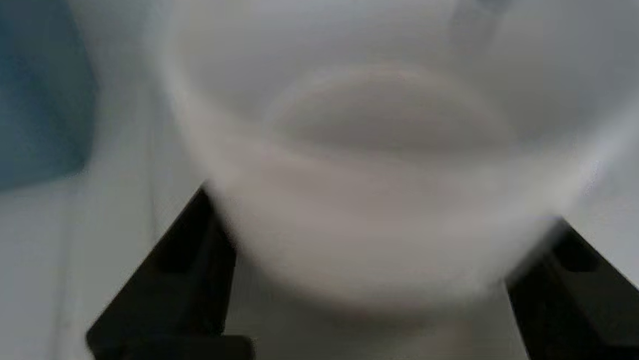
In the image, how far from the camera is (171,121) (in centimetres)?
15.1

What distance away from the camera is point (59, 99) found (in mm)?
133

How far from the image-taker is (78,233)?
0.126 metres

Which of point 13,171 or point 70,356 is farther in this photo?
point 13,171

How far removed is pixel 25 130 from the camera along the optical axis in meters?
0.124

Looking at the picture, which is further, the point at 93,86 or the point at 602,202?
the point at 93,86

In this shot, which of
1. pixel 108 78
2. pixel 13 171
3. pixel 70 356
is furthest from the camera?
pixel 108 78

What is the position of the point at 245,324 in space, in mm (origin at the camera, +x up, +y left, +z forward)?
(-45, 23, 112)

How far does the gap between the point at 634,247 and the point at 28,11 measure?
0.218 m

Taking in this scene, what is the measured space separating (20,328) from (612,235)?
0.190 meters

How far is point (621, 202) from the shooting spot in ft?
0.401

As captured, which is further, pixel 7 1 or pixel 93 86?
pixel 93 86

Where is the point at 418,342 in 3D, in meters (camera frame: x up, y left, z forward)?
(-0.049, -0.030, 0.106)

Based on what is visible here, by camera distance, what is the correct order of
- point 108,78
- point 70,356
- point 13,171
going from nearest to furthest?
point 70,356 < point 13,171 < point 108,78

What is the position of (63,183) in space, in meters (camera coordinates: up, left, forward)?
(-0.001, 0.098, 0.139)

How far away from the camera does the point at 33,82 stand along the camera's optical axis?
11.8cm

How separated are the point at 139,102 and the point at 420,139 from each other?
122 mm

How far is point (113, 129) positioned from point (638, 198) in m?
0.206

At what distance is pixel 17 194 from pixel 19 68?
0.050 meters

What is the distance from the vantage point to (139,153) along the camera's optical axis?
0.145 m

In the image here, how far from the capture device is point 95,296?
11.2cm

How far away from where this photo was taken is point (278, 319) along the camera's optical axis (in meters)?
0.112
